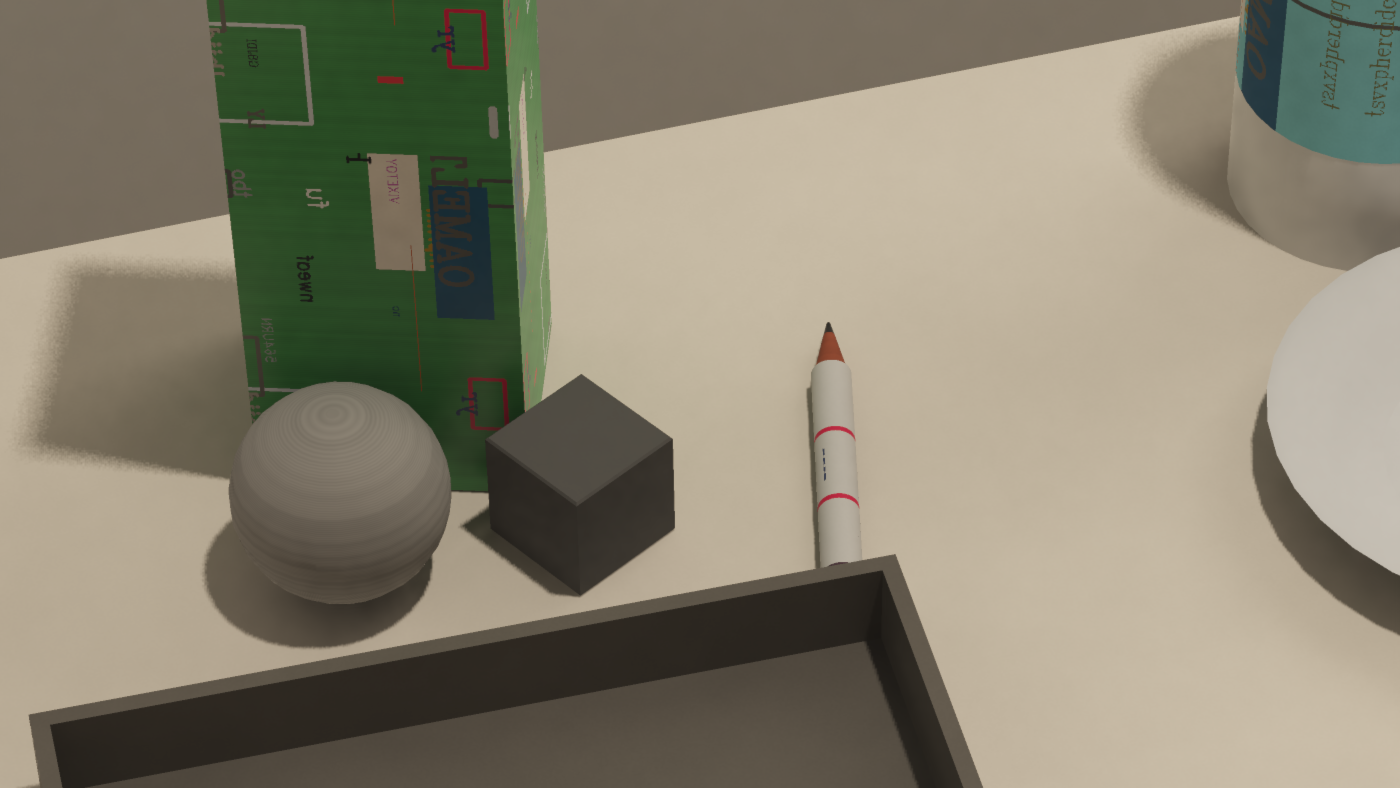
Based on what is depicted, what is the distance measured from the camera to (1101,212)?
1.369m

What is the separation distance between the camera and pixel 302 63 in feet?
3.917

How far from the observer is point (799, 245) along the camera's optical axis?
4.467 feet

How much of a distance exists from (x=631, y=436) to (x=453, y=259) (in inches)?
2.66

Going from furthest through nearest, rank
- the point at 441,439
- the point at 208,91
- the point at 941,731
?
the point at 208,91, the point at 441,439, the point at 941,731

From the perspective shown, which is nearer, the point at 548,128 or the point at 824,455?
the point at 824,455

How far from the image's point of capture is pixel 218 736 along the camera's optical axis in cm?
121.7

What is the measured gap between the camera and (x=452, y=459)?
128.6cm

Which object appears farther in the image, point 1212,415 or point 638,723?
point 1212,415

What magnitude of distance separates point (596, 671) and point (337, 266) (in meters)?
0.121

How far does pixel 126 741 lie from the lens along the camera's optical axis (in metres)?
1.211

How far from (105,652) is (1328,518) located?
0.314 m

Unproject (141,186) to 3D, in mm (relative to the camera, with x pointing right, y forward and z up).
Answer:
(-191, 1680, 71)

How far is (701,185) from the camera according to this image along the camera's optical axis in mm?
1380

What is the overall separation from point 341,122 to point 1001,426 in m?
0.211

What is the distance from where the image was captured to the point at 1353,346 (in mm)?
1310

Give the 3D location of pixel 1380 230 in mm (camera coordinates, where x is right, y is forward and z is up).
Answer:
(186, 1339, 45)

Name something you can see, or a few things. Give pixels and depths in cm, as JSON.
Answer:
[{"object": "ball", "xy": [340, 493], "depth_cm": 122.7}]
